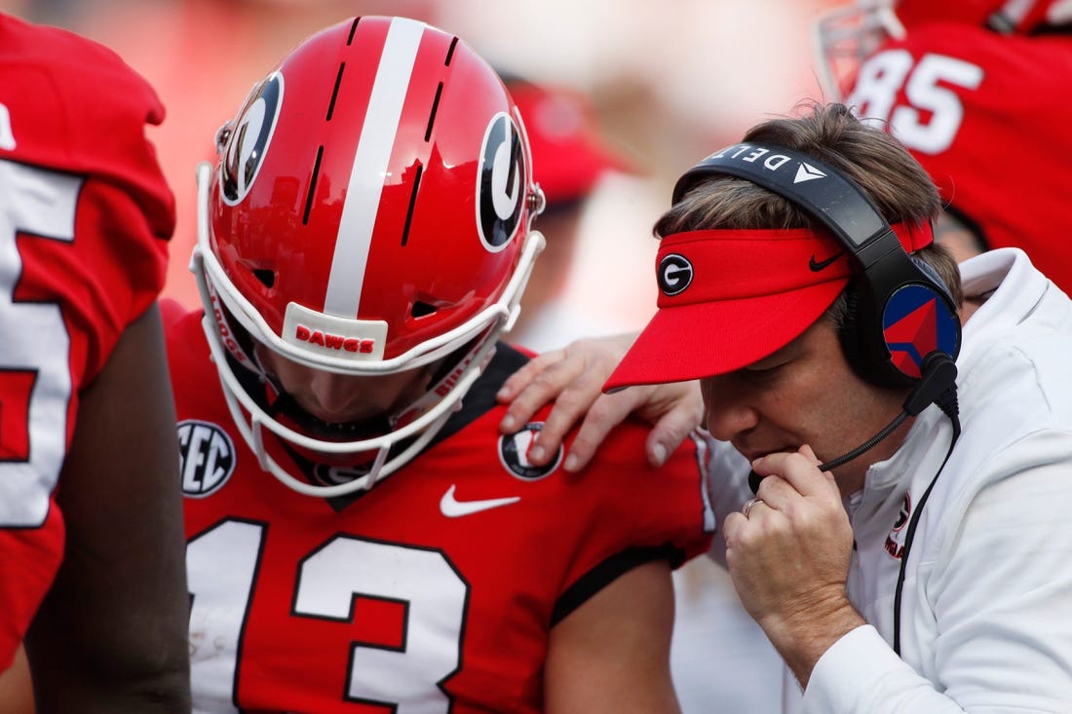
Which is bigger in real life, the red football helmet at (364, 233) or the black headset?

the red football helmet

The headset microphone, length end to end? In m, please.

roughly 0.15 meters

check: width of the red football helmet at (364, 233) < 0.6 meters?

yes

